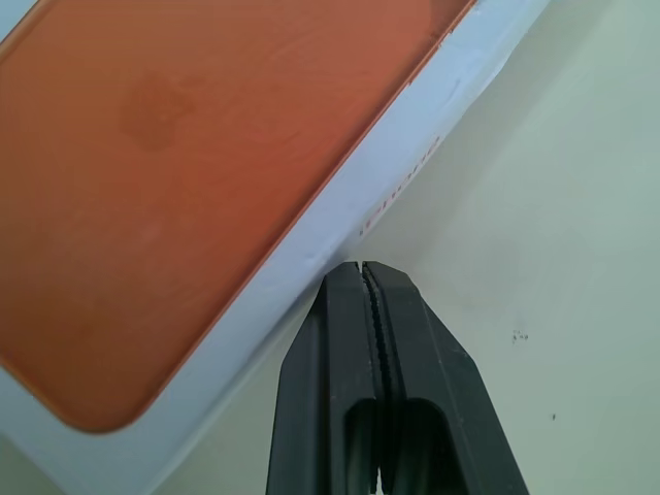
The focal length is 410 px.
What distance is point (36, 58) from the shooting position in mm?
96

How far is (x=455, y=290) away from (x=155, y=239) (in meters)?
0.077

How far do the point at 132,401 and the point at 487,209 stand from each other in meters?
0.099

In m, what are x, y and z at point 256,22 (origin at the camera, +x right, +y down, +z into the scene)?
(-0.016, -0.053, 0.095)

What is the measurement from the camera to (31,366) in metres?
0.079

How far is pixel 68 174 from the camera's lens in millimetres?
88

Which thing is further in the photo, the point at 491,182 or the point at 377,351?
the point at 491,182

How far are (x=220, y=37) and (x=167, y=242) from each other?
50 millimetres

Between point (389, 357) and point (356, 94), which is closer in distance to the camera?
point (389, 357)

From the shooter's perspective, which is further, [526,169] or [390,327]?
[526,169]

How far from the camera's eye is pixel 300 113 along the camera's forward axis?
0.089 metres

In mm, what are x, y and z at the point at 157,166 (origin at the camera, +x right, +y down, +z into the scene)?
(-36, -17, 88)

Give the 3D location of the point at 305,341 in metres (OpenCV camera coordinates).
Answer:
(-0.003, 0.016, 0.069)

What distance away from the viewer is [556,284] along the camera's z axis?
111 millimetres

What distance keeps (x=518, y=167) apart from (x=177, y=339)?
0.332ft

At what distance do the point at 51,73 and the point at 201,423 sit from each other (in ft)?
0.284

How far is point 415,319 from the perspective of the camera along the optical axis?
69 mm

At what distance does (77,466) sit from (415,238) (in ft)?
0.300

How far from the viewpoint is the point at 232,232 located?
8.5cm

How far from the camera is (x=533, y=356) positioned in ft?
0.355

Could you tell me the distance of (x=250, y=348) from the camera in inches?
3.02
